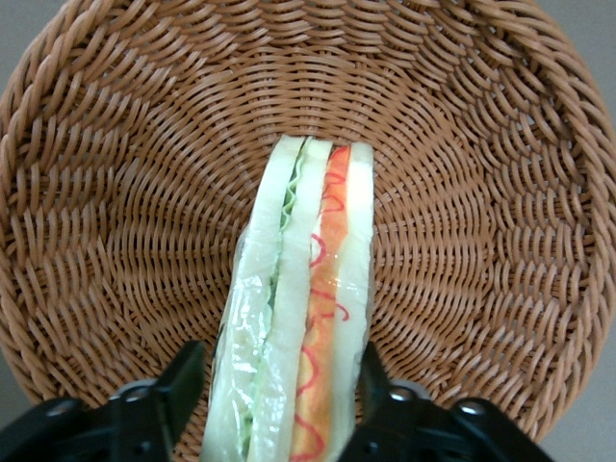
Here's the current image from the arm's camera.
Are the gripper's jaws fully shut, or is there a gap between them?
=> Open, with a gap between them
Checking: how far is the sandwich located at [303, 318] from my camera right now?
=> 135 millimeters
Estimate depth: the surface at [396, 439].
=> 86 millimeters
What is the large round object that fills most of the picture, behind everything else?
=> A brown woven basket
Can you estimate how far the surface at [550, 284] is from the sandwich located at [303, 318]?
=> 134 millimeters
Please tell me the depth of the surface at [357, 395] as seen from the camera.
=> 141 millimeters
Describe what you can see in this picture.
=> A wrapped sandwich with white bread, a green layer and an orange layer with red squiggles is between two black gripper jaws. Behind it is a round, brown woven basket that fills most of the view. A plain grey surface shows at the corners.
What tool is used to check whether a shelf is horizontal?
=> A spirit level
